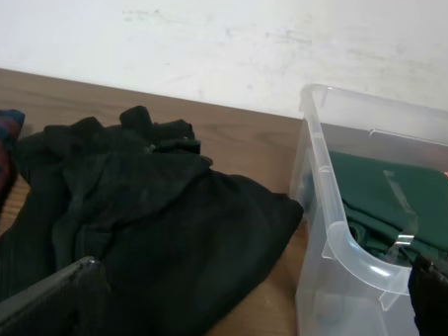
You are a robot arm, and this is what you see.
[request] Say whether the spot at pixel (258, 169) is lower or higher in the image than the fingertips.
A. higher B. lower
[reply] A. higher
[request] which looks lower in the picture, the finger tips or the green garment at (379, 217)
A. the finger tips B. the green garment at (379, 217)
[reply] A. the finger tips
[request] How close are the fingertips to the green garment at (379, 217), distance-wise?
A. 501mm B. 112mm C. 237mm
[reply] C. 237mm
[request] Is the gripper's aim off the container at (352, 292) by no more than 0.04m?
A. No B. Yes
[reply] A. No
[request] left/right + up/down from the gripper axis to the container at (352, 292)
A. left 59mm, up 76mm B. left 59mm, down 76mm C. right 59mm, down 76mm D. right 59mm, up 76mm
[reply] C. right 59mm, down 76mm
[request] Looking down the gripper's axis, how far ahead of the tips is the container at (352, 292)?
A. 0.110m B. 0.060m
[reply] B. 0.060m
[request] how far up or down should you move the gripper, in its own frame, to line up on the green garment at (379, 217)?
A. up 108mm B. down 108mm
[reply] B. down 108mm
